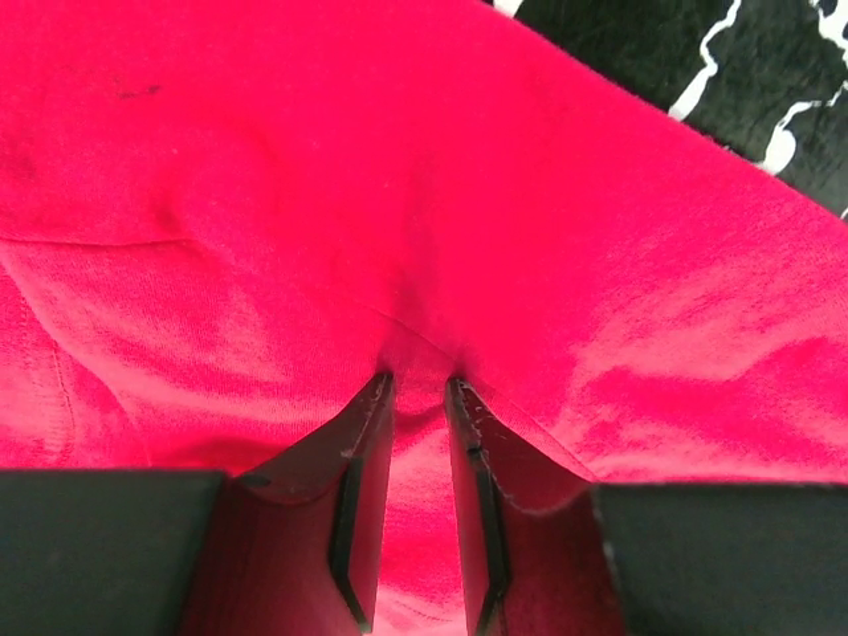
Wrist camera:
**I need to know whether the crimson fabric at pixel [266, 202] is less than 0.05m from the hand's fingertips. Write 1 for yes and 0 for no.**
0

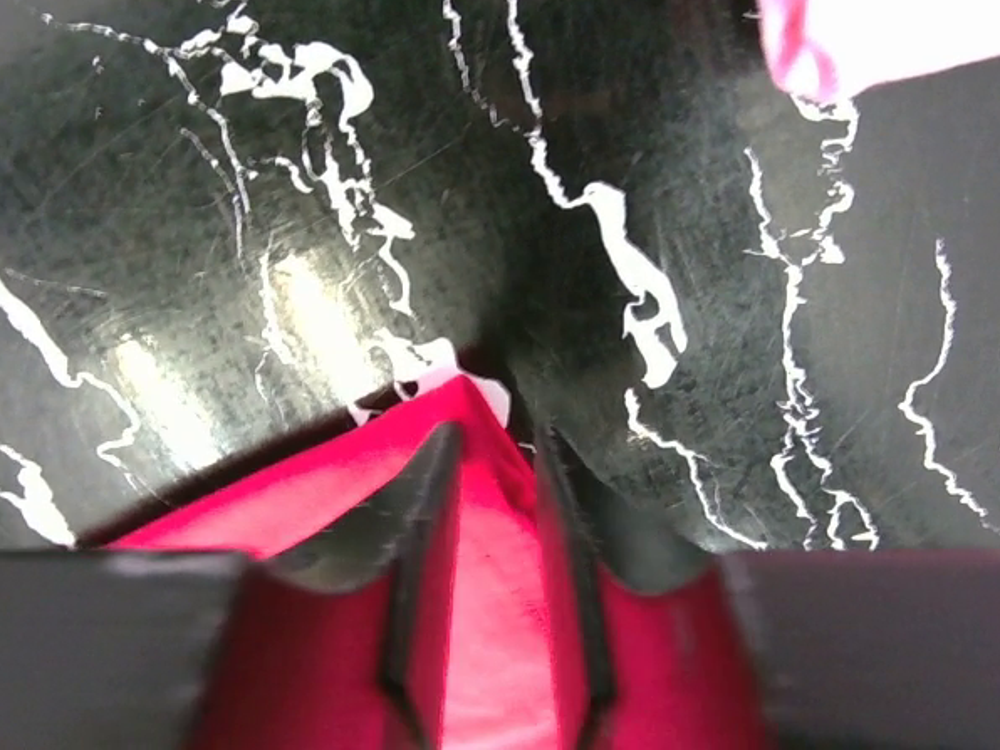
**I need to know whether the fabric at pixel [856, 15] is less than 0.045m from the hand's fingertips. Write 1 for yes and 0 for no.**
0

